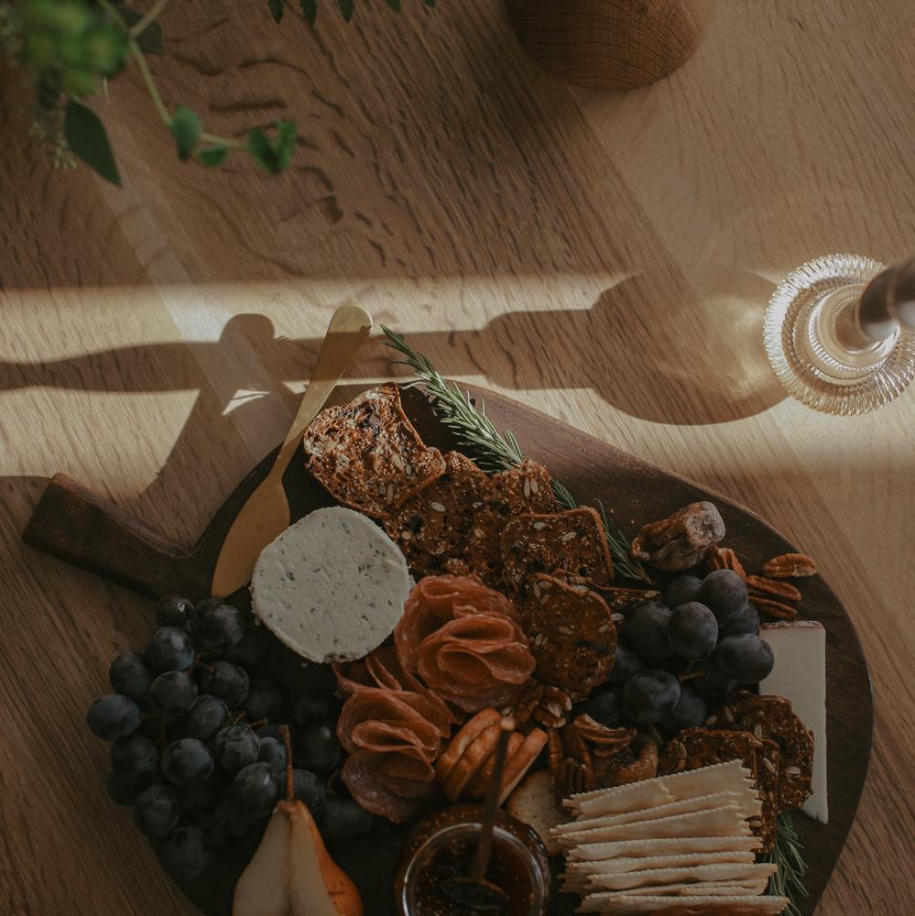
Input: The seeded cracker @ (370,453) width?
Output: It measures about 51 millimeters.
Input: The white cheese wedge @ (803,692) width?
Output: It measures about 27 millimeters.
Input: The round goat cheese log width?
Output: It measures about 63 millimeters.
